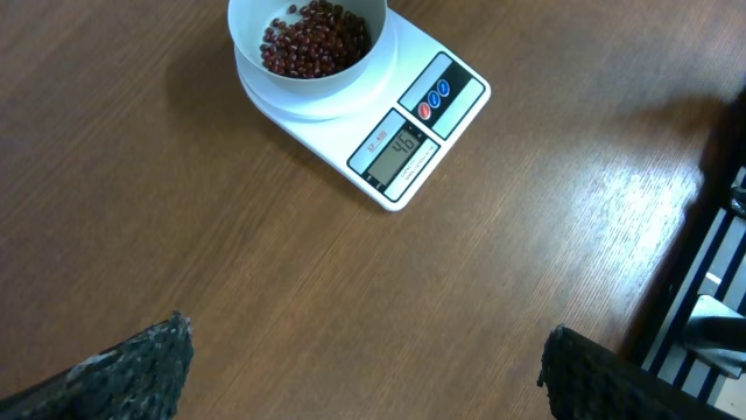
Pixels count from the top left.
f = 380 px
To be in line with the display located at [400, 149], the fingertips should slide two centimetres to the right.
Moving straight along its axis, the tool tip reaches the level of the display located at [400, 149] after twenty-five centimetres.
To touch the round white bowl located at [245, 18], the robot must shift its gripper ten centimetres to the left, eight centimetres up and twenty-six centimetres forward.
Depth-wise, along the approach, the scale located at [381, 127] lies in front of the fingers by twenty-six centimetres.
